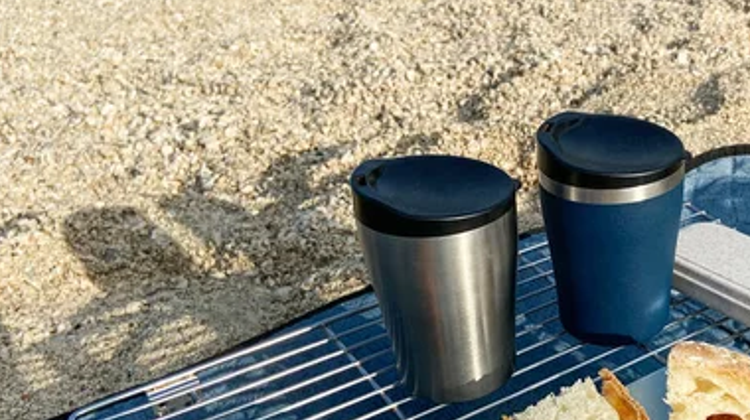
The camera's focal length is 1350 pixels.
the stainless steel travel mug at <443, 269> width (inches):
2.9
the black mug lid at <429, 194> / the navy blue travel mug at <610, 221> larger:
navy blue travel mug
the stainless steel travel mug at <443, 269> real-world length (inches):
4.9
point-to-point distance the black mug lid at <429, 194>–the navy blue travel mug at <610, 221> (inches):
4.0
